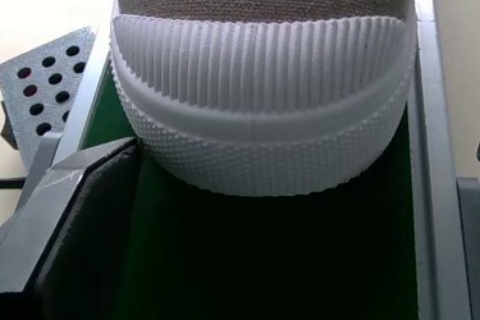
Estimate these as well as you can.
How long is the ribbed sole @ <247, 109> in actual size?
~5.1 cm
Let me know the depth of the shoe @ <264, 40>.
~7.8 cm
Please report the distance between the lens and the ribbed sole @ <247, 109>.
~8.0 cm
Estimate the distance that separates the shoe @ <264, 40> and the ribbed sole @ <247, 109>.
~1.1 cm
